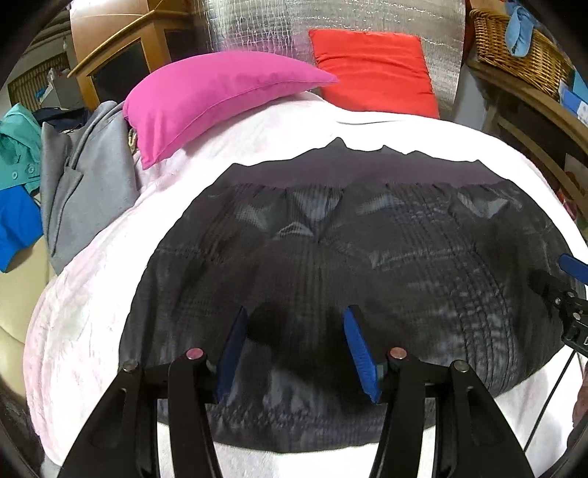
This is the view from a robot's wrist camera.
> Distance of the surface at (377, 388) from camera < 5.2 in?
yes
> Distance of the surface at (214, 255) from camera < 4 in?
no
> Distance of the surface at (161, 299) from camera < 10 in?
yes
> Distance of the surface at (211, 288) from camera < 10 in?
yes
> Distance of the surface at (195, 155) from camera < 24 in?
yes
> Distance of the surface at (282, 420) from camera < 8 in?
yes
